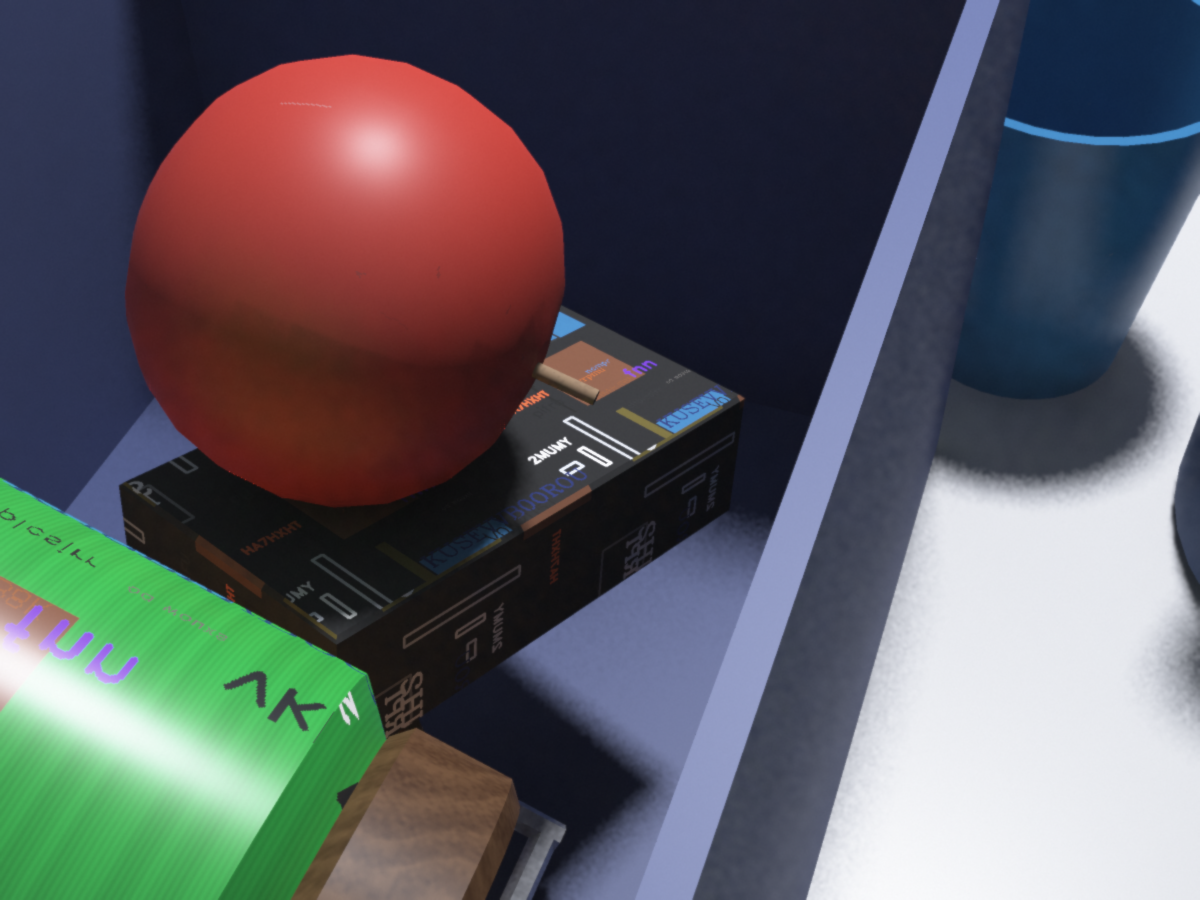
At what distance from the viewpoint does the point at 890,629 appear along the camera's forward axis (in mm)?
361

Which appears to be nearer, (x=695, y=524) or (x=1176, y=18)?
(x=695, y=524)

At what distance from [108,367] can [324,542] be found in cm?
16.8

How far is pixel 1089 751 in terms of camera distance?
1.107 ft

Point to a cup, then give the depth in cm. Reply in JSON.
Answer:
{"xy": [1081, 193], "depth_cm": 35.2}

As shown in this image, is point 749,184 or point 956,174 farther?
point 749,184

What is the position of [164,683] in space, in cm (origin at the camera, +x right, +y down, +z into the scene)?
(-3.8, 2.1, 13.9)

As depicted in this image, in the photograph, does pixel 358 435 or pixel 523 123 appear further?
pixel 523 123

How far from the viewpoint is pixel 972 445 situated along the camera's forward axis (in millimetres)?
401

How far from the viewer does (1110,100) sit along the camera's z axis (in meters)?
0.41

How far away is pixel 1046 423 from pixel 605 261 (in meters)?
0.12

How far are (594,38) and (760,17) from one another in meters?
0.04

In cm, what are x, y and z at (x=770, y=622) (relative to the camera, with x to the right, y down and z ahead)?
(1.6, 1.6, 14.9)

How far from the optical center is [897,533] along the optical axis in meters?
0.31

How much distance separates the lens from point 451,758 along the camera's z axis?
0.505 feet

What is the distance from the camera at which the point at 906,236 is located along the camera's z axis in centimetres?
18.9

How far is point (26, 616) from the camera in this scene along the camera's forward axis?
0.14m

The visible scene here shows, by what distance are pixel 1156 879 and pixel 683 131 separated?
18.7 centimetres
